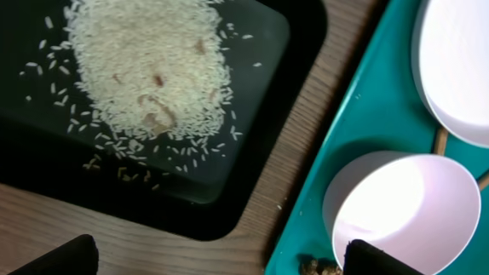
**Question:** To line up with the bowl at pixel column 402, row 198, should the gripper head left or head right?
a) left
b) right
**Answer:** b)

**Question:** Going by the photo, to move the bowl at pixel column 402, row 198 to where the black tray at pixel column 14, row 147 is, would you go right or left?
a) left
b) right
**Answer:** a)

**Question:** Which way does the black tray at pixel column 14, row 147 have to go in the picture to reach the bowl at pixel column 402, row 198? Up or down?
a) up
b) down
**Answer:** b)

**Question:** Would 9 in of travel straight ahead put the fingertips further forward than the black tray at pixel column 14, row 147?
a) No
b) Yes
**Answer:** b)

